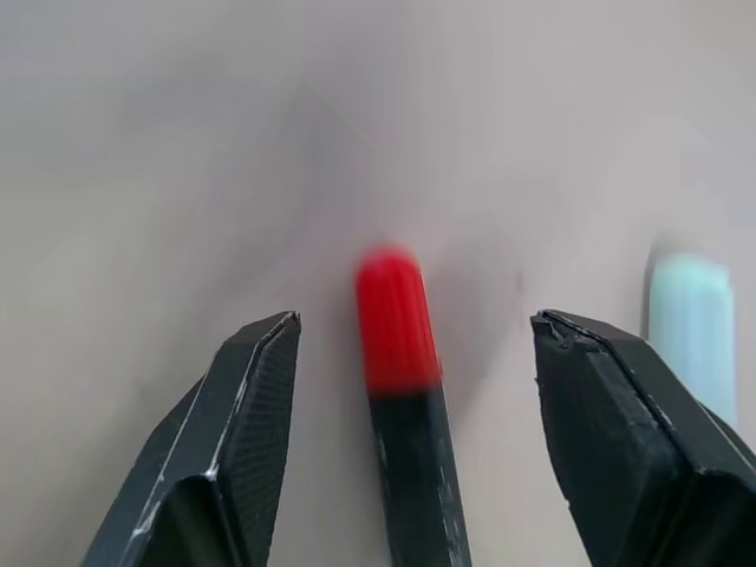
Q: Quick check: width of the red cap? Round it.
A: 2 cm.
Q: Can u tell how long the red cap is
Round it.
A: 4 cm.
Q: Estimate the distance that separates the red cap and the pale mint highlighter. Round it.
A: 11 cm.
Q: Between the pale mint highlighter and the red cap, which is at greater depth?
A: The pale mint highlighter.
